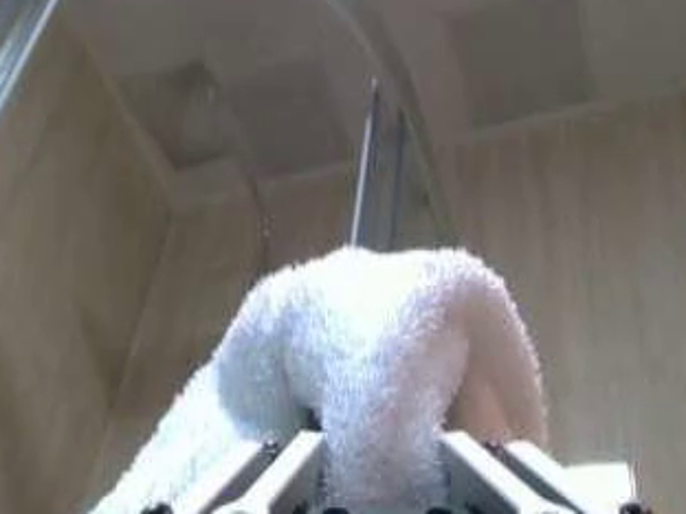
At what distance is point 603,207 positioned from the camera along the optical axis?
1608 mm

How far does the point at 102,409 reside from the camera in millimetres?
1782

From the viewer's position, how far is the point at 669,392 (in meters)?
1.350

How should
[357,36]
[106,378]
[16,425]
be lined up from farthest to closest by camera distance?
[106,378]
[16,425]
[357,36]

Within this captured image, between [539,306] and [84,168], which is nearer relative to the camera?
[539,306]

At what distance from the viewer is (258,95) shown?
1859 mm

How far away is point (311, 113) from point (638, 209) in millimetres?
810

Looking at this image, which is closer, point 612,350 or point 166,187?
point 612,350

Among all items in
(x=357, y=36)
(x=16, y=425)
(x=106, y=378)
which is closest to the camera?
(x=357, y=36)

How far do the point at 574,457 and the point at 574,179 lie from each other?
0.542 metres

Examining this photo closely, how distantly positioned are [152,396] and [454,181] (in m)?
0.849

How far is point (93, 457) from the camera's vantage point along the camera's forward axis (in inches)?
68.26

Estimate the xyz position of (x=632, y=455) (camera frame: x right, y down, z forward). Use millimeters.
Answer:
(518, 265, 1315)

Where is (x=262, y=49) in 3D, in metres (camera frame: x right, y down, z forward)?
(-0.199, -0.391, 1.768)

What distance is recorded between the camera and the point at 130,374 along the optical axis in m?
1.858

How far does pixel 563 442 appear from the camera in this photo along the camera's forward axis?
1.373 metres

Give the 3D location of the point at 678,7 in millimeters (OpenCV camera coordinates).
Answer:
(748, -419, 1583)

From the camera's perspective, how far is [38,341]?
63.65 inches

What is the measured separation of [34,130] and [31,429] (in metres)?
0.513

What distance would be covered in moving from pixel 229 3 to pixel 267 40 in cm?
11.4

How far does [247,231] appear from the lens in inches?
77.92

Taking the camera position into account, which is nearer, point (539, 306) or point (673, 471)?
point (673, 471)

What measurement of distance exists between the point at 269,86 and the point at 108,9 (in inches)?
16.67
